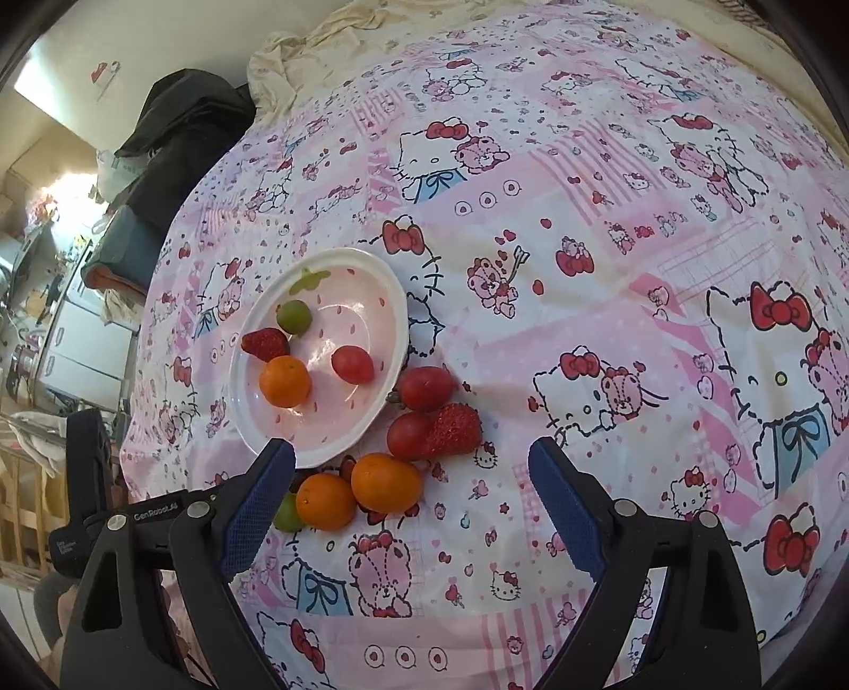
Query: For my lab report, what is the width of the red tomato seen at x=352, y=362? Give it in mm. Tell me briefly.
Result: Just about 33 millimeters.
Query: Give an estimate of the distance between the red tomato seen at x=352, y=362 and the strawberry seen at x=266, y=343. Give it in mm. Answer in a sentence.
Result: They're about 100 millimeters apart.
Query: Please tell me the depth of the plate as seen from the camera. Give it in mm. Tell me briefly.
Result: Maybe 289 millimeters.
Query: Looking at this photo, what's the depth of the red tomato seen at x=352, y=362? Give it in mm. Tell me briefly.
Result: Estimated at 242 millimeters.
